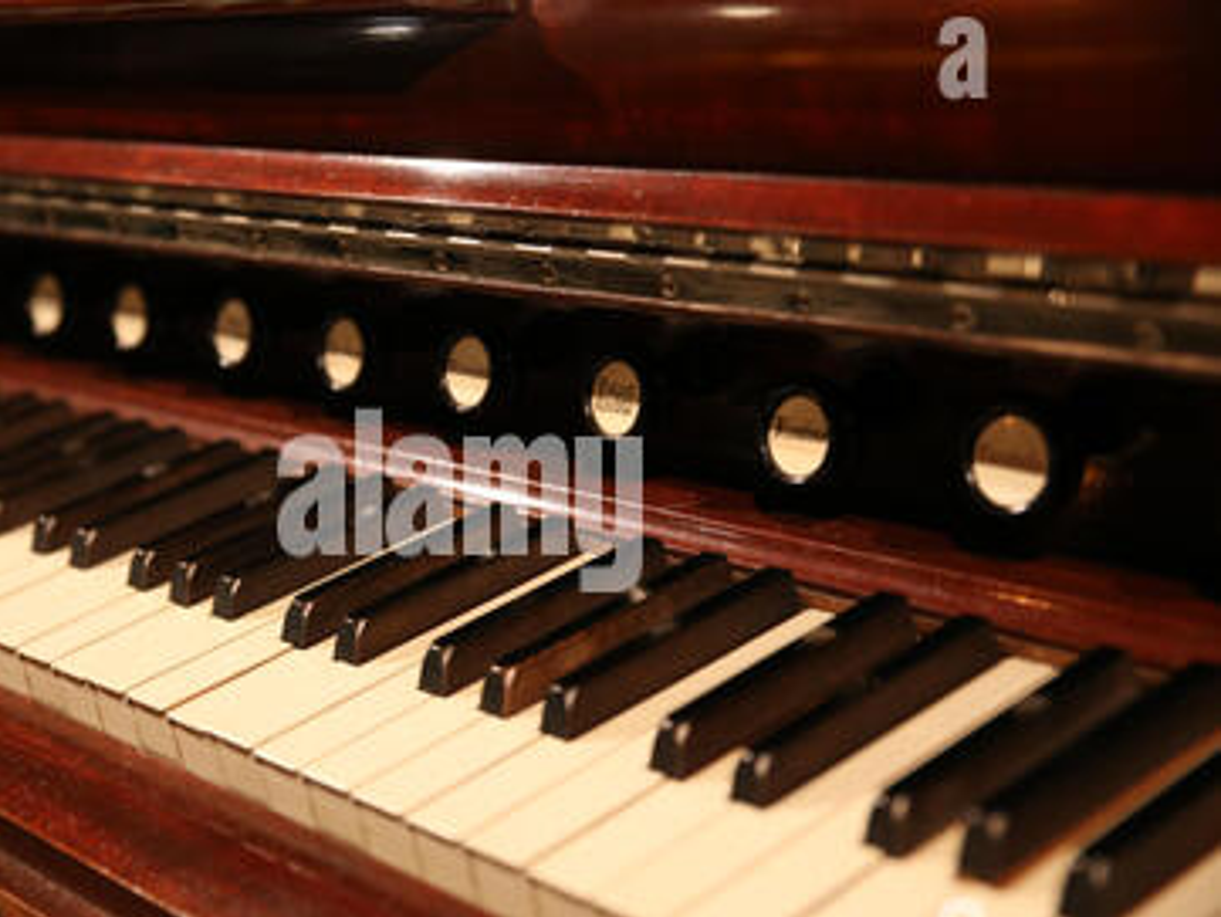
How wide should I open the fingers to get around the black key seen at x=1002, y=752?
Around 13 mm
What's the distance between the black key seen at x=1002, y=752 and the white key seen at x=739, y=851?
Around 60 mm
